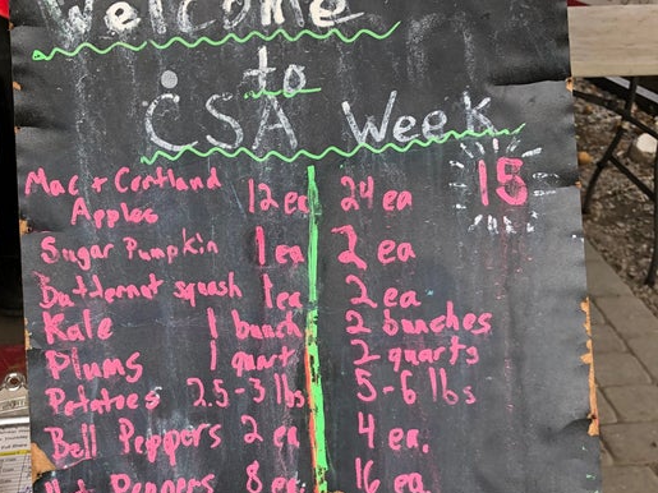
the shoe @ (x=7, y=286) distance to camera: 2448 millimeters
